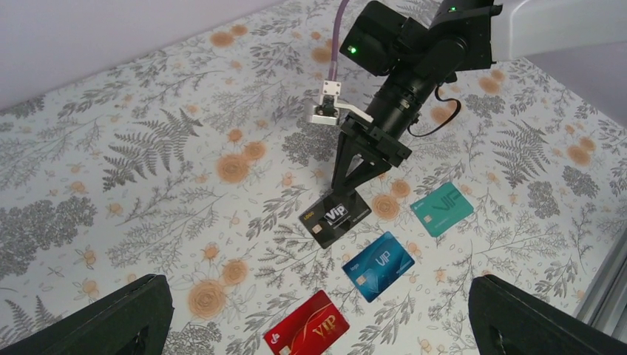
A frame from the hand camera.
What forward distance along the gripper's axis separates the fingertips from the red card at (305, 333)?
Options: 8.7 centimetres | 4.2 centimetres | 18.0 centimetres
18.0 centimetres
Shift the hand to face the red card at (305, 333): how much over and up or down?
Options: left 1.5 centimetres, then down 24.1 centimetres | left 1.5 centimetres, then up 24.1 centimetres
left 1.5 centimetres, then down 24.1 centimetres
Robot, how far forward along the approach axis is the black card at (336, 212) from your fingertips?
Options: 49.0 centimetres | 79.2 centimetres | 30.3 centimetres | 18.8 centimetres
30.3 centimetres
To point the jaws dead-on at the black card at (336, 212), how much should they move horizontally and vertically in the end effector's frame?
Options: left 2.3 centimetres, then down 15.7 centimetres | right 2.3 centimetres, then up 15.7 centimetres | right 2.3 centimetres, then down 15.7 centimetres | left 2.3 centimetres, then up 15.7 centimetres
right 2.3 centimetres, then down 15.7 centimetres
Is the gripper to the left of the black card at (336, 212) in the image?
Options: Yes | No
Yes
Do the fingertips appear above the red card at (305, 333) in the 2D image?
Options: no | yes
yes
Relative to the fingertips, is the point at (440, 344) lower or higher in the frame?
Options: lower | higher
lower
